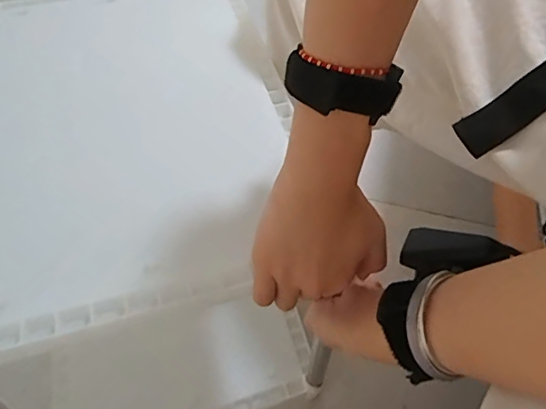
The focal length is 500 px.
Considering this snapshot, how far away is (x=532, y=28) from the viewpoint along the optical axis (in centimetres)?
32.5

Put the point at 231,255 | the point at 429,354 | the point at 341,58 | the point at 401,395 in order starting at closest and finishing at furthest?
the point at 341,58, the point at 429,354, the point at 231,255, the point at 401,395

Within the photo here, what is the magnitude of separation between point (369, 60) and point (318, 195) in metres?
0.09

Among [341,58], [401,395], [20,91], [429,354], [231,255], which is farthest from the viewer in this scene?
[401,395]

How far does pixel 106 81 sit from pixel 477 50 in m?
0.38

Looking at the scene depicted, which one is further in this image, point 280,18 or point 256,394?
point 256,394

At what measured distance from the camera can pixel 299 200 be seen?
0.31 m

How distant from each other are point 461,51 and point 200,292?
0.26m

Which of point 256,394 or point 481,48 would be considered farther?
point 256,394

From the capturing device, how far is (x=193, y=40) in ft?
1.90

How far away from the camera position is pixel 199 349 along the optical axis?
2.045 ft

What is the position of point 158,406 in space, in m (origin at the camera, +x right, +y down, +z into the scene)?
(-0.125, 0.224, 0.605)

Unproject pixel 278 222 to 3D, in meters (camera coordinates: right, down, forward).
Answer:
(0.005, 0.010, 0.315)

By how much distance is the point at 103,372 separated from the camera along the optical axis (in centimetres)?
59.1

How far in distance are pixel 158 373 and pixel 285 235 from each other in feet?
1.20

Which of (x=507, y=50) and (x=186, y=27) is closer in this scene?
(x=507, y=50)

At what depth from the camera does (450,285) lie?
0.947 ft

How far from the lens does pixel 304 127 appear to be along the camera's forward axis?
28.0 cm

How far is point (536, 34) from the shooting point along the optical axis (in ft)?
1.06

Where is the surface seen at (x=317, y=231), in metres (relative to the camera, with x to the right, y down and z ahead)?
(0.029, 0.016, 0.317)

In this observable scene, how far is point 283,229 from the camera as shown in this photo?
318 millimetres

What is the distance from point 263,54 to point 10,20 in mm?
286

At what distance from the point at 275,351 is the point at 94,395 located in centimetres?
20.3
